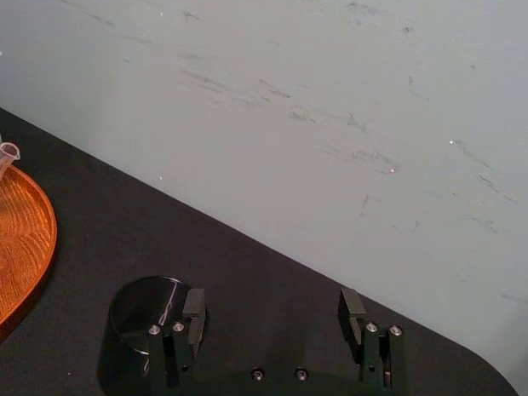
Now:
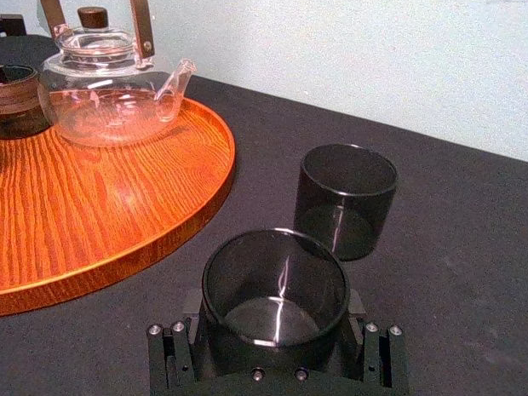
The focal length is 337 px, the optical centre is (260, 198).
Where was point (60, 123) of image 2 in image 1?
out of view
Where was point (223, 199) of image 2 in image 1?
[19, 320]
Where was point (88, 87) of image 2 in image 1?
out of view
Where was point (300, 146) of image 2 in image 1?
[136, 245]
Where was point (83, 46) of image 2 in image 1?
out of view
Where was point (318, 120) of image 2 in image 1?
[164, 213]
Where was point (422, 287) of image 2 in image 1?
out of view
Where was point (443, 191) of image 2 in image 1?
[262, 312]
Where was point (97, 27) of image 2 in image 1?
out of view
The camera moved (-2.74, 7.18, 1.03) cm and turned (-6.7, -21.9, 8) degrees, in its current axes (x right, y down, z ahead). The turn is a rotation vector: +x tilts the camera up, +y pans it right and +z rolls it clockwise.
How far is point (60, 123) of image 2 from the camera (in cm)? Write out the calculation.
Same point in image 1: out of view, so can't triangulate
Estimated depth: about 32.6 cm
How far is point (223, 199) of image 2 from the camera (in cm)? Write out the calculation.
Same point in image 1: (19, 320)
Lens distortion: small
Corrected for the turn = (19, 320) rotated by (6.7, 21.9, -8) degrees = (195, 280)
Parallax in y = 280 - 199 = 81 px
Pixels from centre = 280 - 198 = 82 px
Depth = (focal length * move down - pixels from centre * move ahead) / parallax = (337 * 7.18 - 82 * 1.03) / 81 = (2419.66 - 84.46) / 81 = 2335.2 / 81 = 28.8 cm
